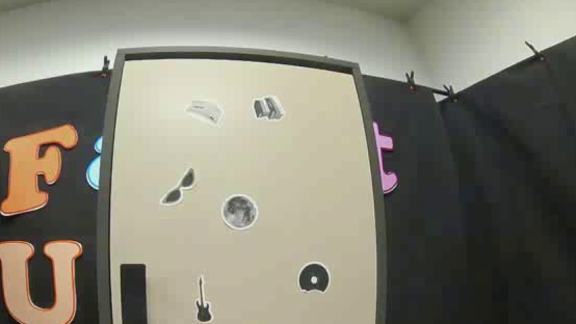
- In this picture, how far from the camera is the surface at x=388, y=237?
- roughly 100.7 centimetres
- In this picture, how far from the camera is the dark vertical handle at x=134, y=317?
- roughly 30.6 centimetres
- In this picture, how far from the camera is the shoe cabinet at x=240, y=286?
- roughly 36.2 centimetres
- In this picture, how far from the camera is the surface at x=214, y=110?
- roughly 43.6 centimetres
